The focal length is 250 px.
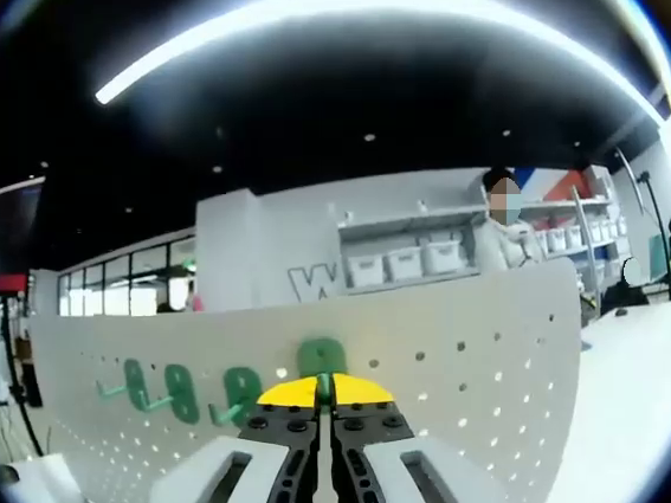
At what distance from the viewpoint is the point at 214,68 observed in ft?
4.357

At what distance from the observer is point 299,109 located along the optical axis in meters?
1.899

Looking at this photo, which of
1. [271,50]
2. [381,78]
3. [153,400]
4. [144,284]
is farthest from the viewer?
[144,284]

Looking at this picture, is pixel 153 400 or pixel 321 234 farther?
pixel 321 234

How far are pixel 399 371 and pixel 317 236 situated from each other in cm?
263.2

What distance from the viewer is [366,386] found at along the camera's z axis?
0.097 meters

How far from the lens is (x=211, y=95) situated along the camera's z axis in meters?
1.552

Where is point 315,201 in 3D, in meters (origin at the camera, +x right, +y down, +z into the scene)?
(-0.227, -0.570, 2.827)

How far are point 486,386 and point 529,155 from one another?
380.7cm

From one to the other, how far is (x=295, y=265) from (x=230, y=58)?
6.928 feet

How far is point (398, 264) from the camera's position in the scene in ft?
6.619

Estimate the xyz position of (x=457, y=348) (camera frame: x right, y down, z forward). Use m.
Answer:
(0.070, 0.055, 0.123)

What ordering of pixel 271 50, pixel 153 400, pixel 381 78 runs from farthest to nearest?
pixel 381 78 > pixel 271 50 > pixel 153 400

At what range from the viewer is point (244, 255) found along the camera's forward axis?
8.390ft

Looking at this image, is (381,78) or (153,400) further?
(381,78)

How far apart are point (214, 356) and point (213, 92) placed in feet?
7.027

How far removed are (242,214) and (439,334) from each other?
9.302ft

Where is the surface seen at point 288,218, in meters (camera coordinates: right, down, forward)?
(-0.538, -0.380, 2.815)

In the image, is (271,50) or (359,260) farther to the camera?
(359,260)

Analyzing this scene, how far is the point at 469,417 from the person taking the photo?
112 mm

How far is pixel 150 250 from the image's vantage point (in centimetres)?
343.0

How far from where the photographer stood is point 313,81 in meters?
1.642

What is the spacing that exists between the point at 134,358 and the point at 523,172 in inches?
157.13
